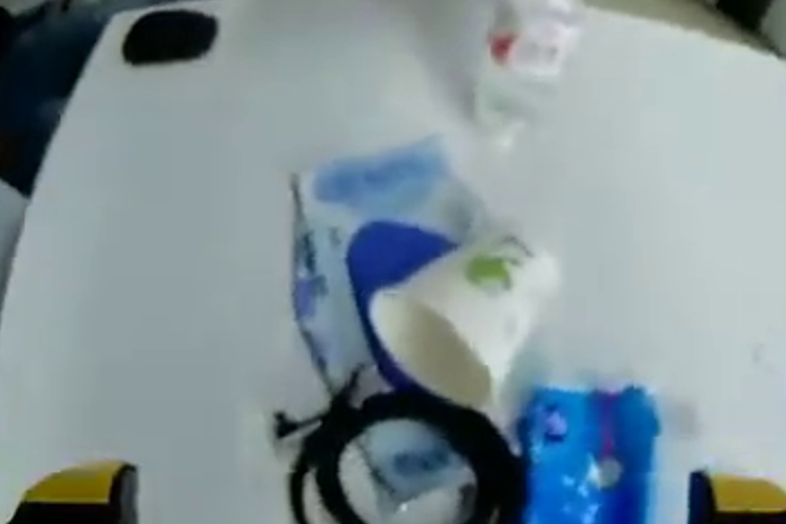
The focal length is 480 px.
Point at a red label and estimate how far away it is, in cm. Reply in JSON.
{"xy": [507, 45], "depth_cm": 29.1}
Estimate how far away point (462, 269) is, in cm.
21.4
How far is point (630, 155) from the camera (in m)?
0.37
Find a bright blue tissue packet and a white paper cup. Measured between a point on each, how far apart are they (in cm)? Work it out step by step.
Bright blue tissue packet: at (585, 493), depth ~ 21.6 cm
White paper cup: at (464, 314), depth ~ 19.6 cm
Gap in the image plane ~ 12.1 cm
Depth gap = 21.6 - 19.6 = 2.0 cm
Distance = sqrt(gap in the image plane**2 + depth gap**2) = sqrt(12.1**2 + 2.0**2) = 12.3 cm
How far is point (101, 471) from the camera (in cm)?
9.1
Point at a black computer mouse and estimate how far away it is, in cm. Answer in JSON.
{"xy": [166, 39], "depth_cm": 36.2}
